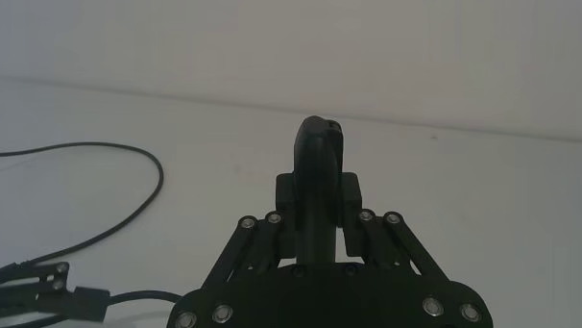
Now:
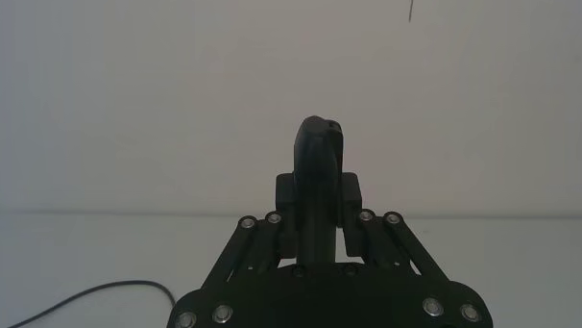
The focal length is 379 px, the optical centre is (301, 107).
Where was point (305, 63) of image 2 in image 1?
out of view
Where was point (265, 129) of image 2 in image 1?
[280, 10]
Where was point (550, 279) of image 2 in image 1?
[563, 187]
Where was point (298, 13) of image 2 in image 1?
out of view
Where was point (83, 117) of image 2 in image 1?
out of view
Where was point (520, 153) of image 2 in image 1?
[549, 65]
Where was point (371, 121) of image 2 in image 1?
[396, 13]
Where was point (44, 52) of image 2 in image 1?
out of view
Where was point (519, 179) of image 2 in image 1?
[542, 94]
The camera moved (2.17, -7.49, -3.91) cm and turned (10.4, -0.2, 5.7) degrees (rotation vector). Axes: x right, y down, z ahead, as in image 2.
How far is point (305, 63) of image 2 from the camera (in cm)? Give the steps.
Match in image 1: out of view, so can't triangulate
Depth by eye ≈ 60.2 cm
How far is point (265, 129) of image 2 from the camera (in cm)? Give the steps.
Match in image 1: (280, 10)
Lens distortion: small
With the camera's turn undone = (280, 10) rotated by (-10.4, 0.2, -5.7) degrees = (276, 83)
Disparity in y = 83 - 129 = -46 px
Pixels from centre = 83 - 107 = -24 px
Depth = (focal length × move down - pixels from centre × move ahead) / disparity = (379 × (-7.49) - (-24) × (-3.91)) / (-46) = (-2838.71 - 93.84) / (-46) = -2932.55 / (-46) = 63.8 cm
